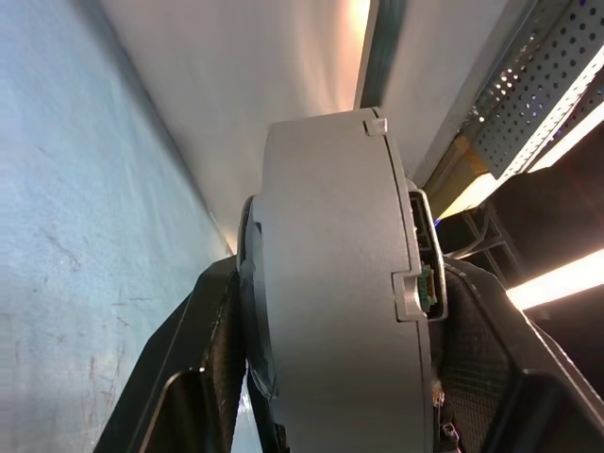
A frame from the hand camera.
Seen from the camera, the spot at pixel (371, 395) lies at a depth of 7.1 cm.
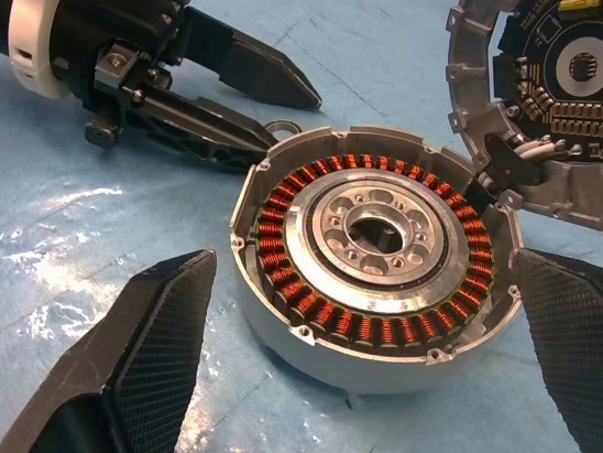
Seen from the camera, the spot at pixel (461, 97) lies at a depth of 15.7 cm.
